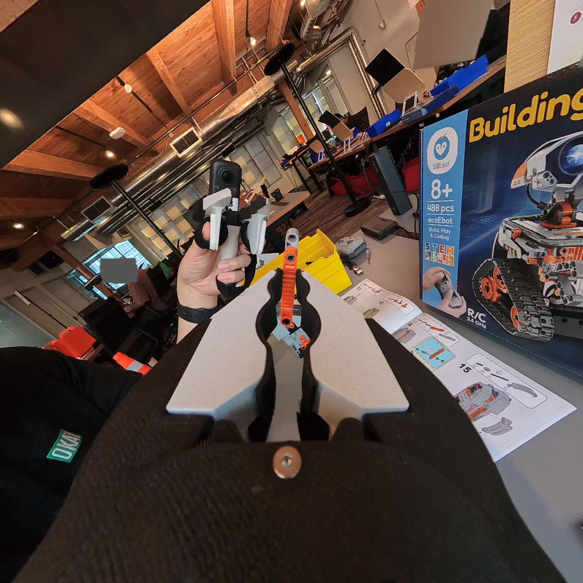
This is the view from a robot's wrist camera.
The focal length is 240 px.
How much more distant from the viewpoint is pixel (69, 31) than pixel (348, 240) (millimetres)? -> 1295 millimeters
What is the depth value of pixel (332, 173) (millimetres)? -> 4677 millimeters
How far does pixel (307, 308) lie from the point of view of this shot (millimetres)? -> 101 millimeters
From this vantage point, how far off is pixel (43, 421) (millimetres)? -> 296 millimeters
Give an estimate of the distance between pixel (307, 308) and pixel (348, 240). Report lengths in millimetres. -> 613 millimeters
Is the distance from the camera to pixel (329, 115) greater than the distance to pixel (538, 235)? True or false? -> true
Not the pixel distance, the real one: how far is pixel (329, 115) from pixel (69, 31) (millimetres)? -> 2502 millimeters
